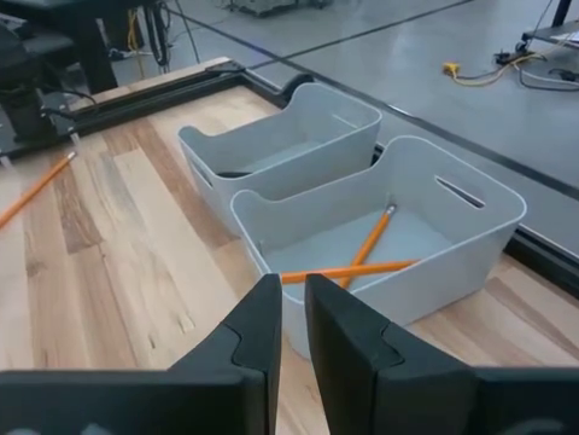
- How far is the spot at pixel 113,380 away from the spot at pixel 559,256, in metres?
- 0.392 metres.
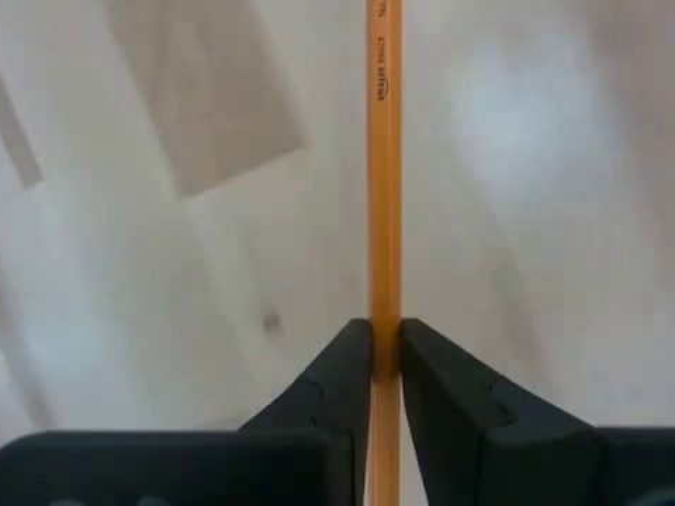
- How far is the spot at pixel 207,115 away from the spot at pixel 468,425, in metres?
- 0.127 metres.
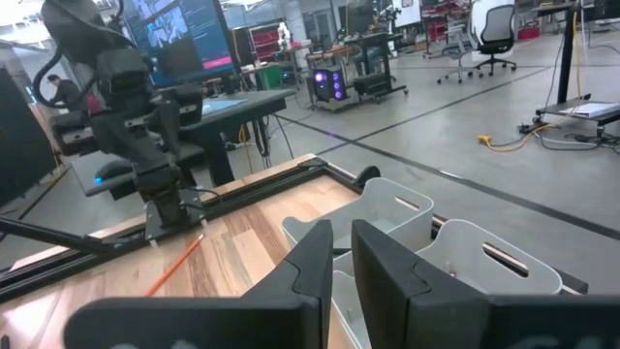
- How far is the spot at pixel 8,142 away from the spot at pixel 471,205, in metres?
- 4.924 metres.
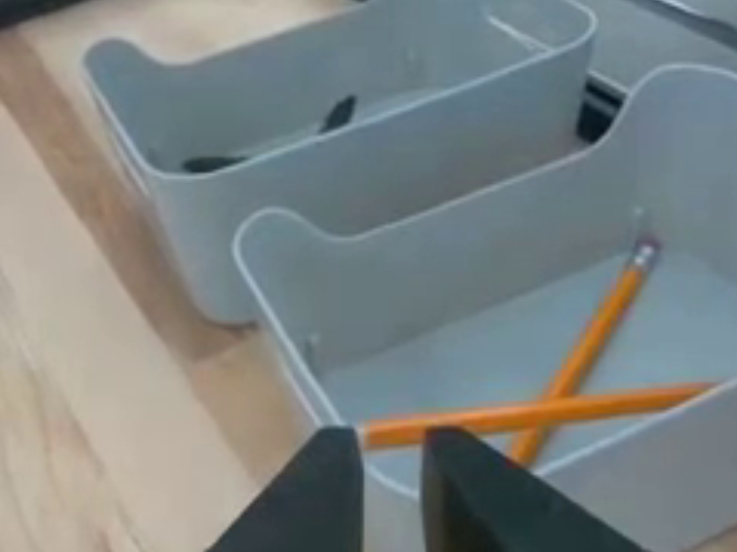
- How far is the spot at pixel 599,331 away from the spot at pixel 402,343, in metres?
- 0.074 metres.
